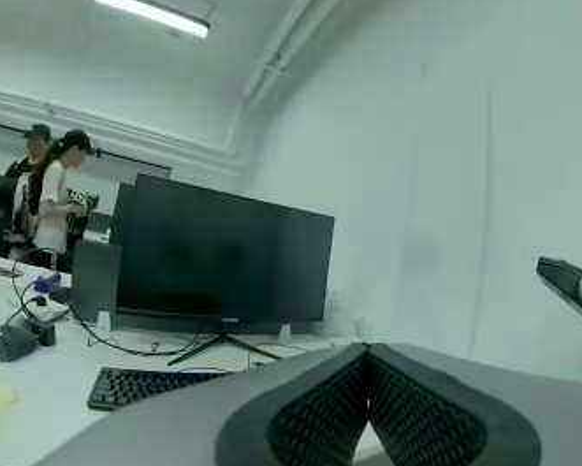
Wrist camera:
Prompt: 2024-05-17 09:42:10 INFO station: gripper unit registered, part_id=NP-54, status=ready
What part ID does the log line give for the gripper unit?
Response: The log line gives the part ID as NP-54.

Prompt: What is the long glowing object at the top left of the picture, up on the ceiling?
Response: A fluorescent tube light

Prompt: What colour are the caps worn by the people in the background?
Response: The caps are black.

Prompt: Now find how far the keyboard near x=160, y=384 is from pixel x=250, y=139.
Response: approx. 329.4 cm

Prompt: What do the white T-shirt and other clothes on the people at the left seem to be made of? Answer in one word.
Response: Fabric

